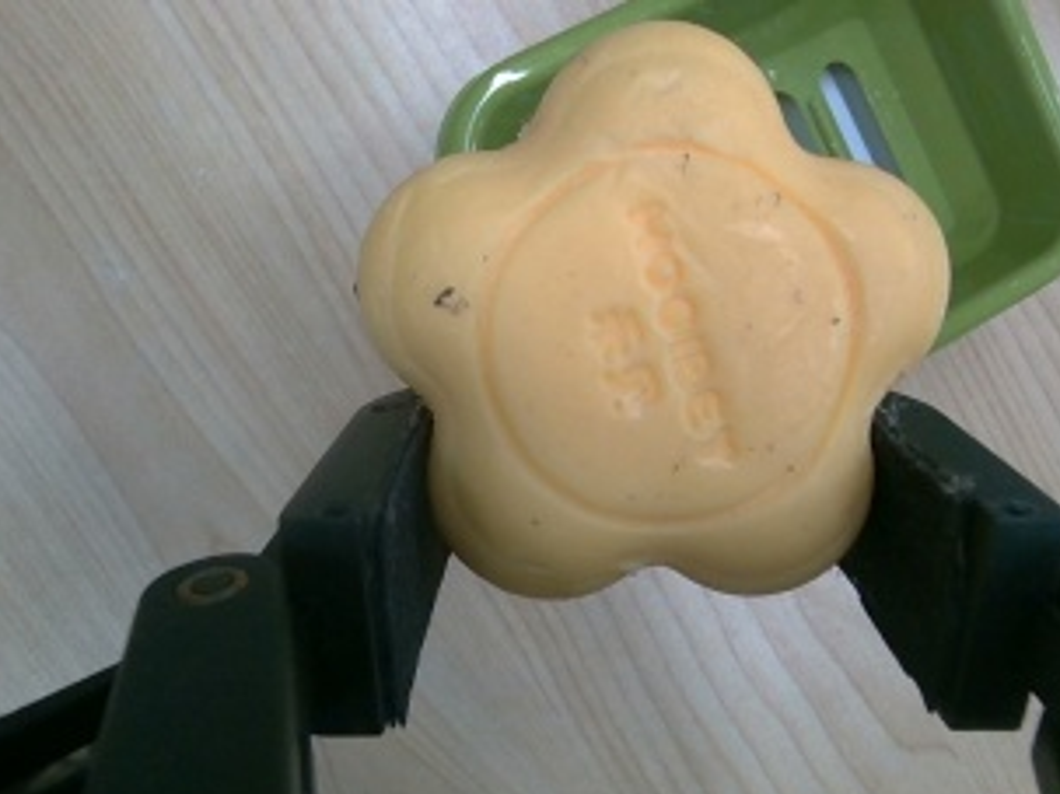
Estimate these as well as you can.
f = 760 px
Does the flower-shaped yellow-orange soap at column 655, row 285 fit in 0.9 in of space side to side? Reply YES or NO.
NO

